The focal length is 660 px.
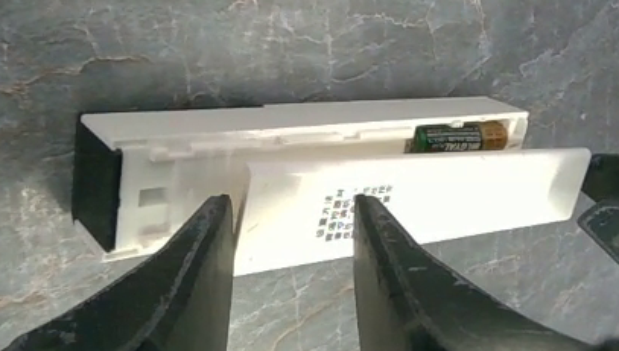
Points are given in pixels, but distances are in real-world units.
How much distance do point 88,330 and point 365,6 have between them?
0.457 ft

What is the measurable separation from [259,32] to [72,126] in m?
0.054

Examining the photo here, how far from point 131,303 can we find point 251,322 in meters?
0.129

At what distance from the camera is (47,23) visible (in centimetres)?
14.0

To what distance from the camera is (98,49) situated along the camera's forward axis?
14.8cm

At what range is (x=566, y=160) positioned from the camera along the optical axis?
21.4cm

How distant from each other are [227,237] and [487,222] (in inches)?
3.77

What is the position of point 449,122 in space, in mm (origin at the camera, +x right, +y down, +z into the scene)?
(42, -16, 200)

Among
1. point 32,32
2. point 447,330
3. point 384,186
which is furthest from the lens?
point 384,186

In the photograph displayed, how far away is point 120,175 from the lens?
13.4cm

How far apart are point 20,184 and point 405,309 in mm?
103

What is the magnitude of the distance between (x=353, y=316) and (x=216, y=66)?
0.388 feet

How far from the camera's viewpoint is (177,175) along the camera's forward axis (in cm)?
14.0

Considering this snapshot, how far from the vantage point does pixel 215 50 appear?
16.7 cm

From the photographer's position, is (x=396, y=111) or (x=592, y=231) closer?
(x=396, y=111)

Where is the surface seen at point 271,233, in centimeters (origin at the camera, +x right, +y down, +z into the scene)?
(-0.9, 1.3, 15.4)

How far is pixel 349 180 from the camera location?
15.9cm

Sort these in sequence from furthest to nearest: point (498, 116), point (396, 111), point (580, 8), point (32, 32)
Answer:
point (580, 8), point (498, 116), point (396, 111), point (32, 32)

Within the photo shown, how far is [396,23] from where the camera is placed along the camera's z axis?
0.202 meters

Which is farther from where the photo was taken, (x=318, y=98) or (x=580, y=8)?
(x=580, y=8)

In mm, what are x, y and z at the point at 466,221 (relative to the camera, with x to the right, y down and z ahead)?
(45, 13, 190)

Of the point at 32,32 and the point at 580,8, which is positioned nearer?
the point at 32,32

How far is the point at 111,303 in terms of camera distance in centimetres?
8.9
